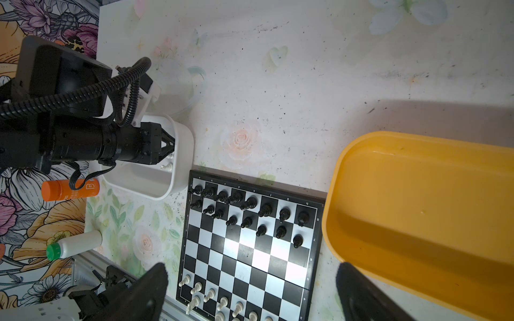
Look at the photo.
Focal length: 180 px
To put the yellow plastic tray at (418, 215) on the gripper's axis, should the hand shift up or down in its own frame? down
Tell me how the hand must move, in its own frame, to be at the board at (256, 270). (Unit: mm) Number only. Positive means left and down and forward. -10, 218, 158
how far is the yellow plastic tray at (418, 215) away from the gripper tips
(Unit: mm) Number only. 278
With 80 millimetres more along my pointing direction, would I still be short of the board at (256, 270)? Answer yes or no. yes
